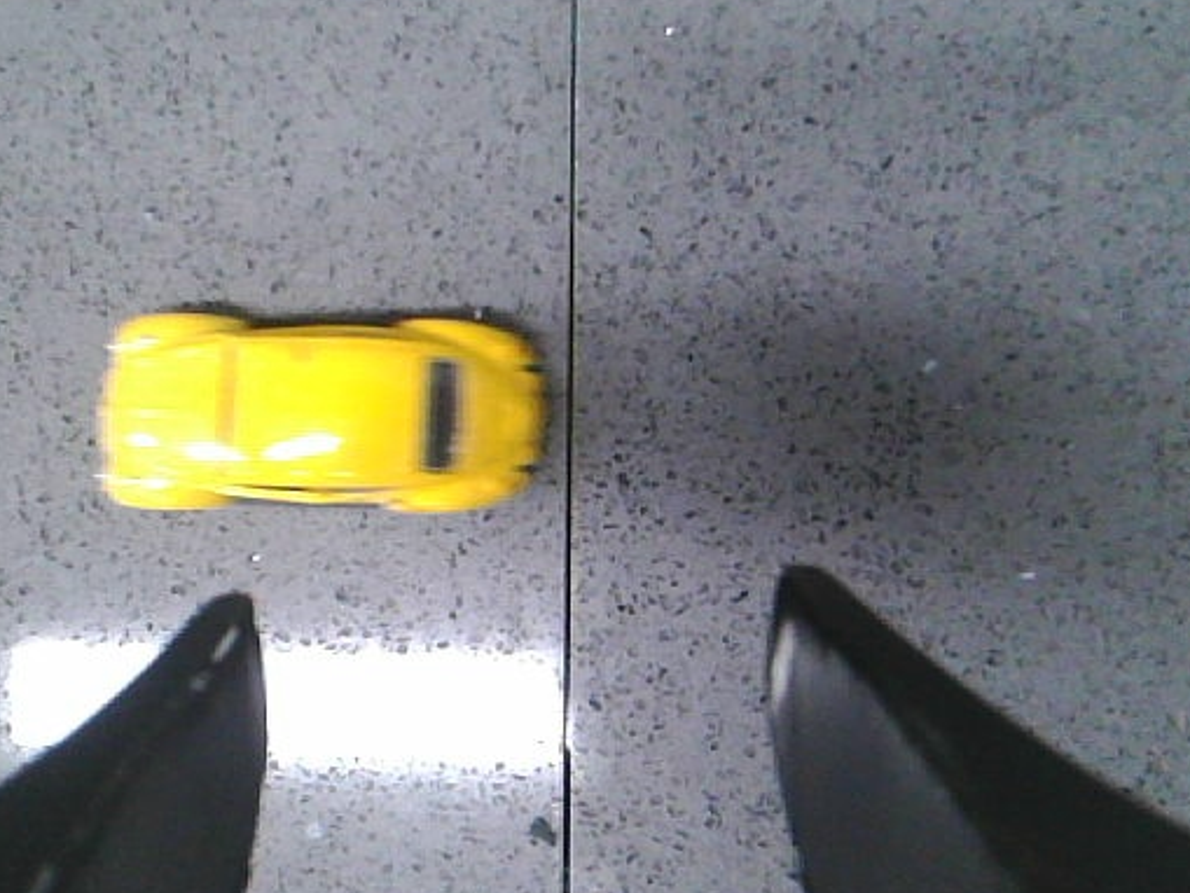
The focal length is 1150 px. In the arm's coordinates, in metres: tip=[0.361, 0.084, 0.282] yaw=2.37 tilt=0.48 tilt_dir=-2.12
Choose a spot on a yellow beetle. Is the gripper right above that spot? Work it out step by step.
Yellow beetle: at (417, 414)
Where the gripper would land: (609, 554)
Offset right in the image ≈ -0.042 m
Offset up in the image ≈ 0.035 m
Image right, in the arm's axes = (cos(yaw), sin(yaw)) = (cos(2.37), sin(2.37)) = (-0.717, 0.697)
Image up, in the arm's axes = (-sin(yaw), cos(yaw)) = (-0.697, -0.717)
Move = offset right × image right + offset up × image up = -0.042 × (-0.717, 0.697) + 0.035 × (-0.697, -0.717) = (0.006, -0.054) m
Target = tip + move = (0.361, 0.084) + (0.006, -0.054) = (0.367, 0.030) m
Length of the move = √(0.006² + (-0.054)²) = 0.054 m
Lined up (within 0.02 m)? 0.054 ≥ 0.02, so no
